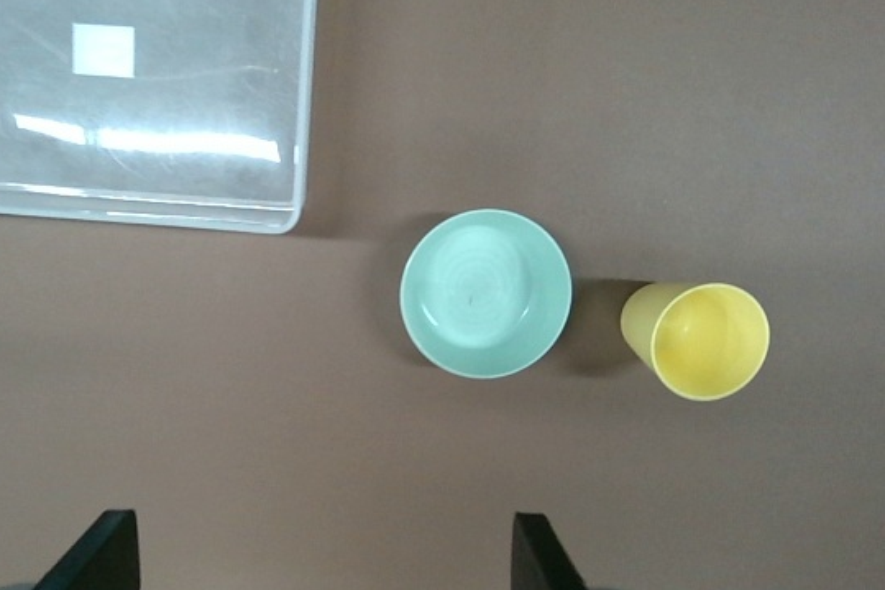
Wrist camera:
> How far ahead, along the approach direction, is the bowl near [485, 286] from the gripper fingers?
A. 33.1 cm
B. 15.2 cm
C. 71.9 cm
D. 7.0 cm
A
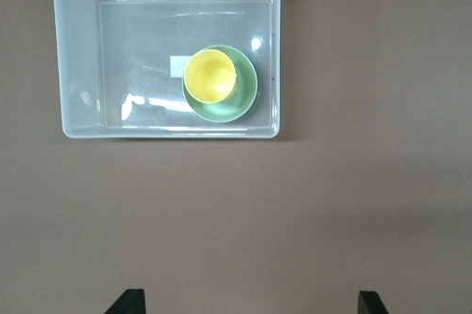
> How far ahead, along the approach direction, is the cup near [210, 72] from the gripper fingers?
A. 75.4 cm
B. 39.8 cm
B
